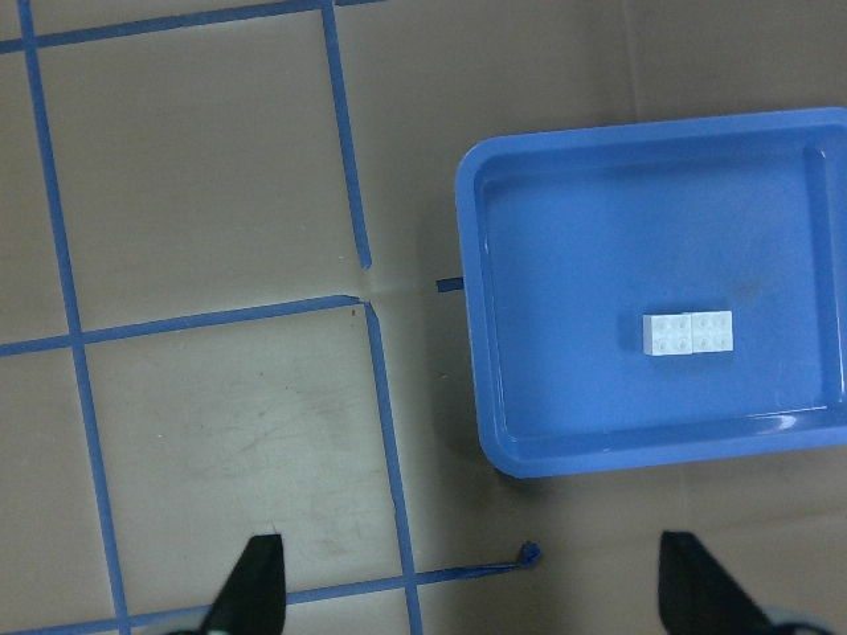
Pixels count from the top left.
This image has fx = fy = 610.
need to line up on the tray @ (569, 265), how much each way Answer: Right 105 mm, up 66 mm.
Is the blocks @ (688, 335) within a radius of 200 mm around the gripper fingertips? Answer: No.
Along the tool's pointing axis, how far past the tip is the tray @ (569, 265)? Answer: 353 mm.
